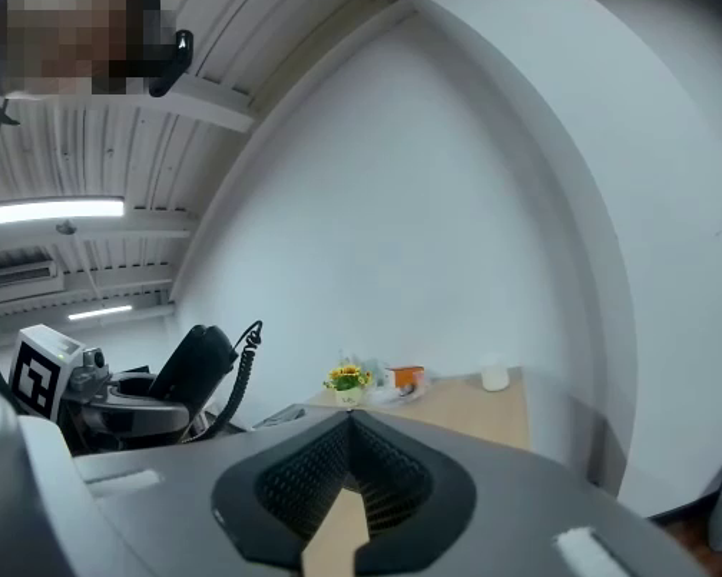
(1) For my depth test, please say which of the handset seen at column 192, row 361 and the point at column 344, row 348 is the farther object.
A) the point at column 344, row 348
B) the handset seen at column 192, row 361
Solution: A
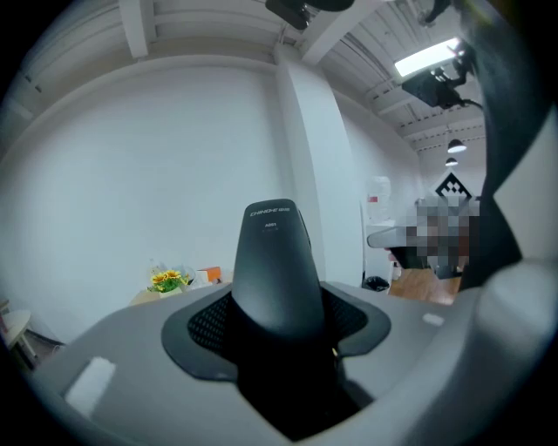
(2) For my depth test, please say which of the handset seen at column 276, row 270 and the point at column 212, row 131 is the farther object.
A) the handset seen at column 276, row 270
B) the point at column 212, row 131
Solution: B
